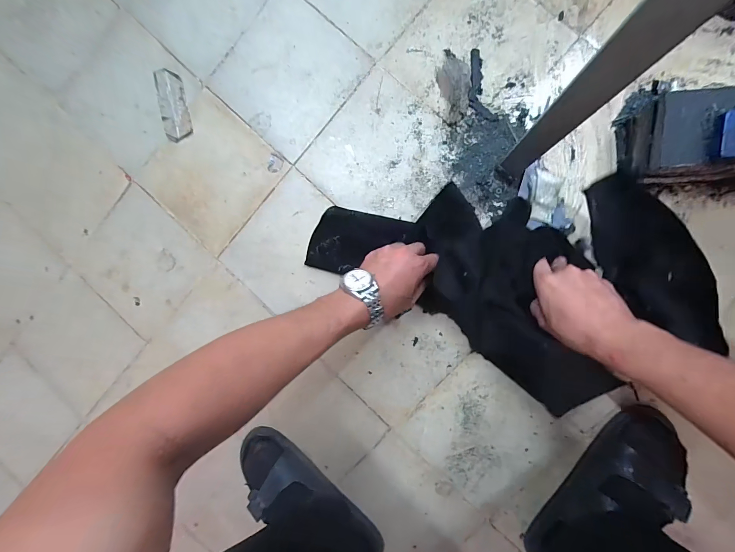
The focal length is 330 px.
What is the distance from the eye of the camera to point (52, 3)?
542mm

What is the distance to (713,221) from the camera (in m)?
0.451

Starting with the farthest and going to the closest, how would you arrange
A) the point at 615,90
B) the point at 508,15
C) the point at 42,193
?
1. the point at 42,193
2. the point at 508,15
3. the point at 615,90

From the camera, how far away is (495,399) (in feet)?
1.658

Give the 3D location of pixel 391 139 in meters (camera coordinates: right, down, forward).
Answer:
(0.036, -0.208, 0.502)

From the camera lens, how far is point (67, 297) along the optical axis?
0.576 metres

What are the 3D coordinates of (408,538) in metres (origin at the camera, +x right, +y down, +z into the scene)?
(0.068, 0.431, 0.543)

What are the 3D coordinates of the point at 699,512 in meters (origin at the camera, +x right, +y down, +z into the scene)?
(0.476, 0.339, 0.473)

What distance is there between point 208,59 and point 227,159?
158 mm

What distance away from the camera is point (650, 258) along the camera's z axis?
418 mm

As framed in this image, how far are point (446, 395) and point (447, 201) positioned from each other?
0.975 ft

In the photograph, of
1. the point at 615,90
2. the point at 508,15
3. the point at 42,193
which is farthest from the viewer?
the point at 42,193

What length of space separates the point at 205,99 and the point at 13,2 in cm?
36.7

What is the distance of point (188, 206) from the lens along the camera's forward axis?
551 millimetres

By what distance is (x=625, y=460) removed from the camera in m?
0.449

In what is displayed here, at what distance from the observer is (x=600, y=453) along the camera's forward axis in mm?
469

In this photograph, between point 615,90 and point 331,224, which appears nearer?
point 615,90

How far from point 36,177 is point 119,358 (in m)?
0.339

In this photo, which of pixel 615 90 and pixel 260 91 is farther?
pixel 260 91

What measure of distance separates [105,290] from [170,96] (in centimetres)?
35.0

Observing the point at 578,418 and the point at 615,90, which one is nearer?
the point at 615,90

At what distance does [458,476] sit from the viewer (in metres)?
0.521

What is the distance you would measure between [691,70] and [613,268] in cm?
28.5
